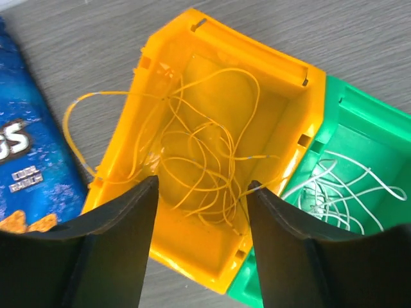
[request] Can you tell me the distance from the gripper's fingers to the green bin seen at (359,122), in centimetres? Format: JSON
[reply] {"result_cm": 14.2}
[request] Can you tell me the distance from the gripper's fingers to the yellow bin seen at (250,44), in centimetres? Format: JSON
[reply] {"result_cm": 11.3}
